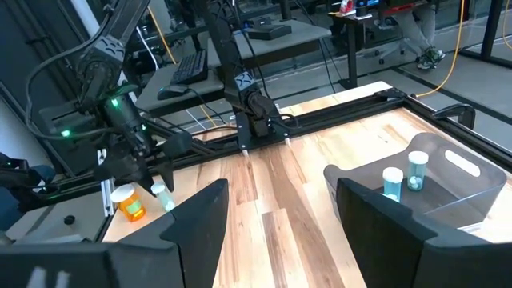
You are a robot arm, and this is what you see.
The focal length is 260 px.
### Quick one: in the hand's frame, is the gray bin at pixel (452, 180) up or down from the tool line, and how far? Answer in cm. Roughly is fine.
Move the gripper 13 centimeters down.

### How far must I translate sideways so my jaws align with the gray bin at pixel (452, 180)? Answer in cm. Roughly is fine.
It comes to 28 centimeters right.

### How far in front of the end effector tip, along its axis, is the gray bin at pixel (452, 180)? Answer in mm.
248 millimeters or so.

